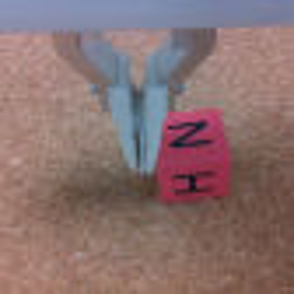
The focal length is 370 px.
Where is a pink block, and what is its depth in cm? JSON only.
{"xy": [190, 162], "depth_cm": 16.8}
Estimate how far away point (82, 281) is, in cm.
17.4
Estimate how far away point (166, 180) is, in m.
0.177
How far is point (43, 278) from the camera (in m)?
0.177
